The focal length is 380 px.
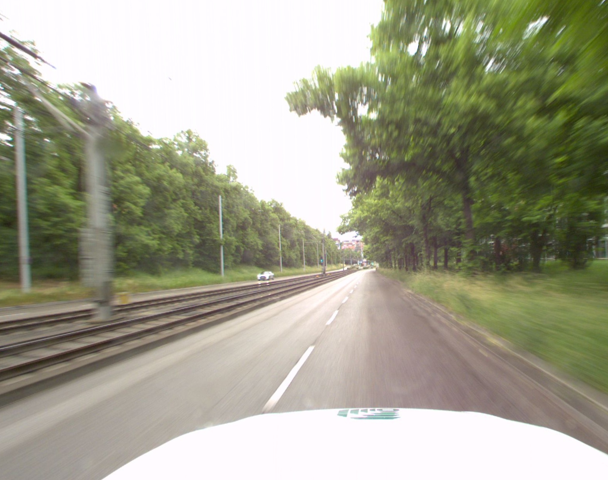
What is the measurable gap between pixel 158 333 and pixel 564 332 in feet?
28.0

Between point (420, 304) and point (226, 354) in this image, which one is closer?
point (226, 354)

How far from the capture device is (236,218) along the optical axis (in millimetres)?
61537

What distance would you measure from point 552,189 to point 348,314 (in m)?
8.22

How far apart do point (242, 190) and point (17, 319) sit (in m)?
55.7

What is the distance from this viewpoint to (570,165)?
10827 millimetres

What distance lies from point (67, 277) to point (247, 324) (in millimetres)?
25515

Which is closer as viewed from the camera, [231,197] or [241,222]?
[231,197]

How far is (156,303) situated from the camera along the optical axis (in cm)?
1996

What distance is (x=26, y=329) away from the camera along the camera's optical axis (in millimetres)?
11471

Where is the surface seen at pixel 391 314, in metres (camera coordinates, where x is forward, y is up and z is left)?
(11.34, -2.28, -2.76)

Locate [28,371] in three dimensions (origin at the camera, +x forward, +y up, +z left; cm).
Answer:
(638, -199, 408)

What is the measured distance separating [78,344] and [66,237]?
62.2 feet

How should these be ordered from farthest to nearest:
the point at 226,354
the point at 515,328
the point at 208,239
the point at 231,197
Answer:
the point at 231,197, the point at 208,239, the point at 226,354, the point at 515,328

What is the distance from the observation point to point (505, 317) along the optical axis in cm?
607

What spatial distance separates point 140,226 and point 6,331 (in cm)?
2969

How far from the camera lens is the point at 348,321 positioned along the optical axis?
10426 mm

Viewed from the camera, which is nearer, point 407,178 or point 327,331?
point 327,331

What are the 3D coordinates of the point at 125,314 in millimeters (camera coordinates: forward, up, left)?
(14938, -2714, 6354)

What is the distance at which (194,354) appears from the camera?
7.24 m

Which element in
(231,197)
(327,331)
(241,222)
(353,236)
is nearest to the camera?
(327,331)

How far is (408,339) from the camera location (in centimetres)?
745

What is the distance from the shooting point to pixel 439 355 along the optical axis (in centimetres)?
602
